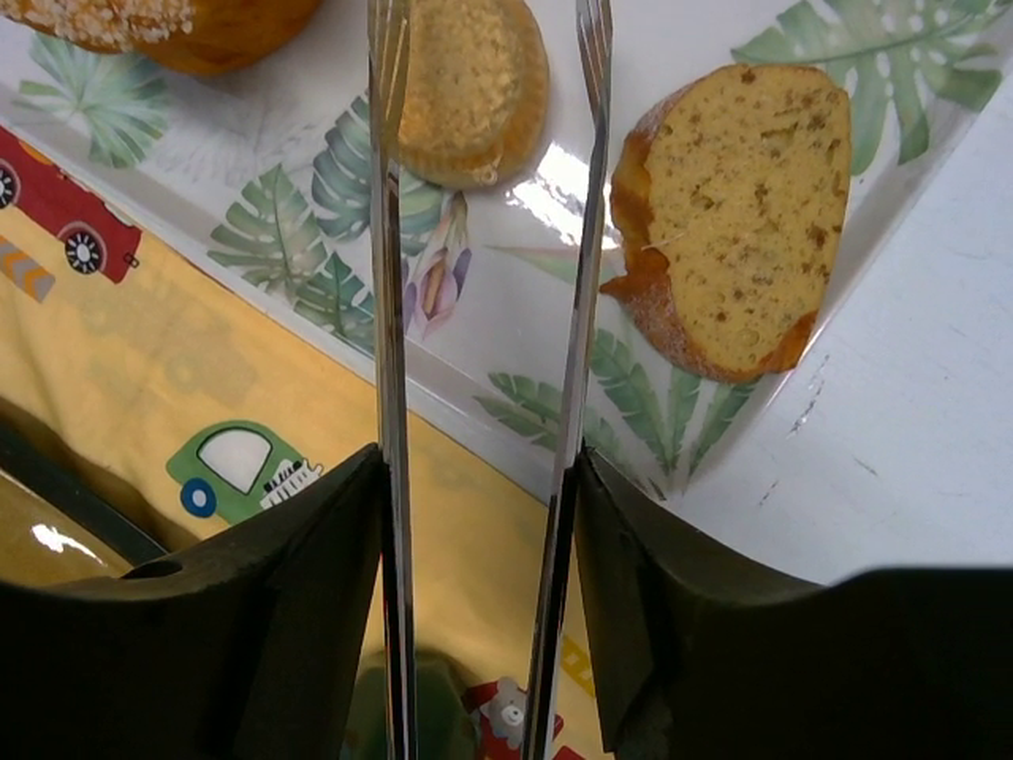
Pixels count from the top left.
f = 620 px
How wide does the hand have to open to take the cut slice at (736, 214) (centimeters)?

Around 7.7 cm across.

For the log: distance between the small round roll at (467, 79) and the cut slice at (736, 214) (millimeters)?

The distance is about 100 mm.

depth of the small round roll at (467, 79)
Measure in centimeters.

Roughly 20.1 cm.

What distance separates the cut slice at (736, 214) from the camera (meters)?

0.207 m.

